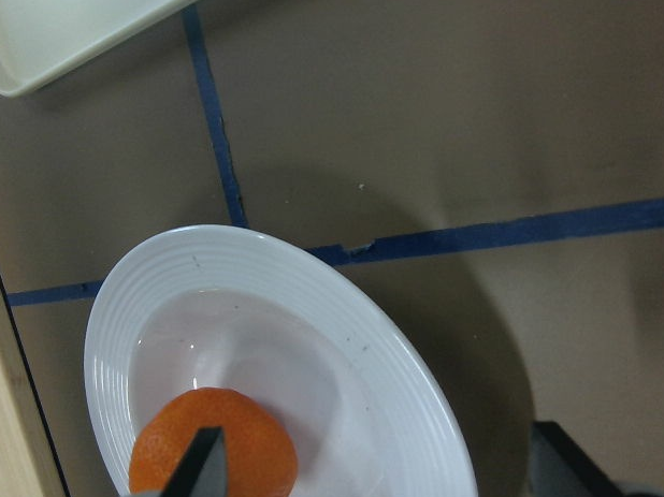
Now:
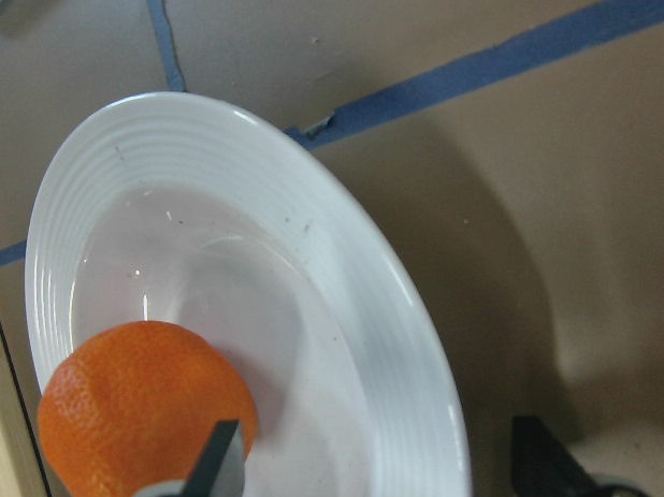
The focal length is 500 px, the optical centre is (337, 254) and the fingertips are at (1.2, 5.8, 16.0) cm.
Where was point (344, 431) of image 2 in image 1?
[369, 474]
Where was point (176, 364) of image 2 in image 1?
[244, 431]
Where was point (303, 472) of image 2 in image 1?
out of view
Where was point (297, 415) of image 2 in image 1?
[329, 460]
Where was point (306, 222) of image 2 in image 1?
[365, 344]
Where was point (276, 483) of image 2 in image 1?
out of view
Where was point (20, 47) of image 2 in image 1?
[66, 122]
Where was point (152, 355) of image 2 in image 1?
[224, 425]
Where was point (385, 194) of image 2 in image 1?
[414, 308]
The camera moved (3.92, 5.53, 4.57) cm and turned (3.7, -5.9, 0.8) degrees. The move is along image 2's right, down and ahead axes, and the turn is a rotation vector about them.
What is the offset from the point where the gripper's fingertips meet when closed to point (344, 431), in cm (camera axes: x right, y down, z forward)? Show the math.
Match in image 1: (369, 474)
Lens distortion: small
Without the rotation = (369, 474) rotated by (-3.7, 5.9, -0.8) degrees = (427, 516)
Disparity in y = 516 - 431 = 85 px
Pixels from centre = 516 - 254 = 262 px
Depth = (focal length * move down - pixels from centre * move ahead) / disparity = (500 * 5.53 - 262 * 4.57) / 85 = (2765 - 1197.34) / 85 = 1567.66 / 85 = 18.4 cm
Right of the camera = (x - centre x) * depth / focal length = (344 - 337) * 18.4 / 500 = 0.3 cm
Down from the camera = (y - centre y) * depth / focal length = (431 - 254) * 18.4 / 500 = 6.5 cm
Offset = (right, down, depth) - fingertips = (0.3, 6.5, 18.4) - (1.2, 5.8, 16.0) = (-0.9, 0.7, 2.4) cm
Between the fingers? no
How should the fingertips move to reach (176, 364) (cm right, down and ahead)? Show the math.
Match in image 1: (244, 431)
Lens distortion: small
Without the rotation = (244, 431) rotated by (-3.7, 5.9, -0.8) degrees = (298, 466)
Disparity in x = 298 - 176 = 122 px
Pixels from centre = 298 - 337 = -39 px
Depth = (focal length * move right - pixels from centre * move ahead) / disparity = (500 * 3.92 - (-39) * 4.57) / 122 = (1960 - (-178.23)) / 122 = 2138.23 / 122 = 17.5 cm
Right of the camera = (x - centre x) * depth / focal length = (176 - 337) * 17.5 / 500 = -5.6 cm
Down from the camera = (y - centre y) * depth / focal length = (364 - 254) * 17.5 / 500 = 3.9 cm
Offset = (right, down, depth) - fingertips = (-5.6, 3.9, 17.5) - (1.2, 5.8, 16.0) = (-6.8, -1.9, 1.5) cm
Between the fingers? no
